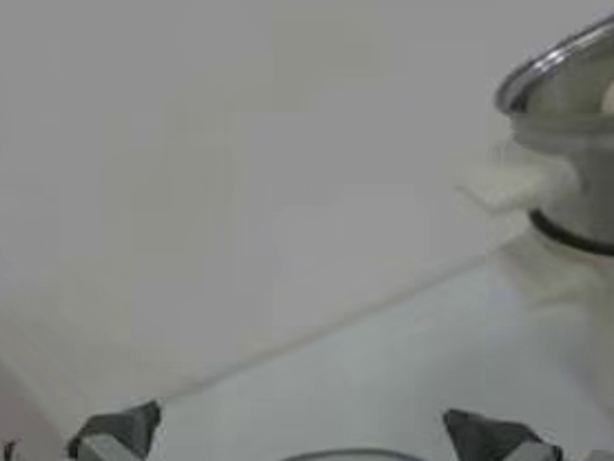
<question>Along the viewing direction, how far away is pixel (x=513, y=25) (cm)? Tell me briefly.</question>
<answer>Maybe 69.8 cm.</answer>
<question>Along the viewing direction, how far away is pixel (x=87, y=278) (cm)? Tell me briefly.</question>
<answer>Maybe 71.5 cm.</answer>
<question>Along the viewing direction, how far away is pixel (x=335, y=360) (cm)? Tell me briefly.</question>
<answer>Maybe 69.0 cm.</answer>
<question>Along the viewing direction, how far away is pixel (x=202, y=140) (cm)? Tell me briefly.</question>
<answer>Maybe 69.3 cm.</answer>
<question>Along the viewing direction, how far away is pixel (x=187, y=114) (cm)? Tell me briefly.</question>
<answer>Maybe 68.4 cm.</answer>
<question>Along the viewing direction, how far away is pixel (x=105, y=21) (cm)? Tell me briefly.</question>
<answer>Maybe 65.4 cm.</answer>
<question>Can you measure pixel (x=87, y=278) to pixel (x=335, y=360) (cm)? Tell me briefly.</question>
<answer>Looks like 25.7 cm.</answer>
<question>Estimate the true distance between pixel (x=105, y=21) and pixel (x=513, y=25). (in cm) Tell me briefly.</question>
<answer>Around 37.9 cm.</answer>
